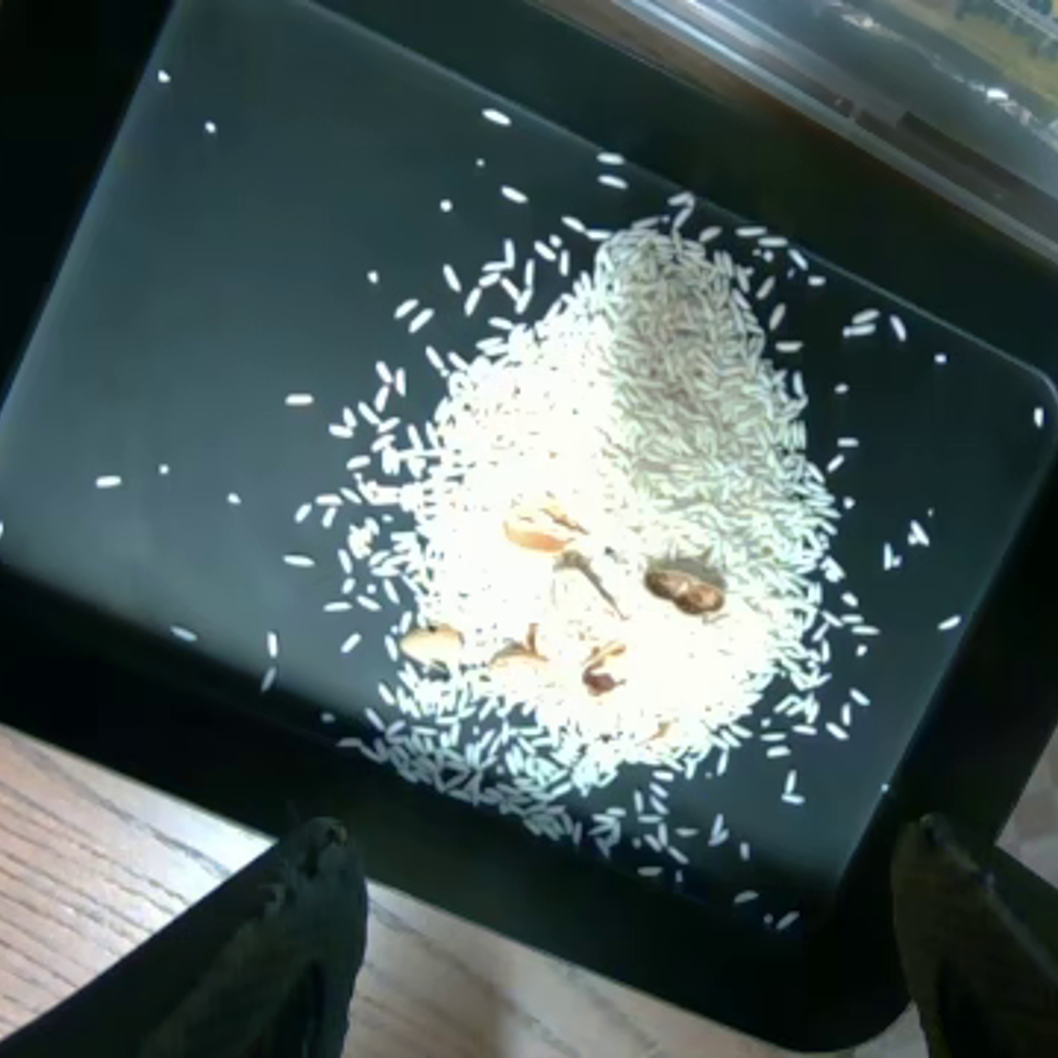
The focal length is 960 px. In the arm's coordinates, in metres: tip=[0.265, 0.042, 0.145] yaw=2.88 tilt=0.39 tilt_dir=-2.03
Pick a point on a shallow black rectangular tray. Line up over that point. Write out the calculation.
Shallow black rectangular tray: at (4, 645)
Going straight down, the gripper lands at: (569, 617)
Offset right in the picture ≈ -0.137 m
Offset up in the picture ≈ -0.007 m
Picture right, in the arm's axes = (cos(yaw), sin(yaw)) = (cos(2.88), sin(2.88)) = (-0.966, 0.259)
Picture up, in the arm's axes = (-sin(yaw), cos(yaw)) = (-0.259, -0.966)
Move = offset right * picture right + offset up * picture up = -0.137 * (-0.966, 0.259) + (-0.007) * (-0.259, -0.966) = (0.134, -0.029) m
Target = tip + move = (0.265, 0.042) + (0.134, -0.029) = (0.399, 0.013) m
Length of the move = sqrt(0.134^2 + (-0.029)^2) = 0.137 m
Already lined up (within 0.02 m)? 0.137 >= 0.02, so no
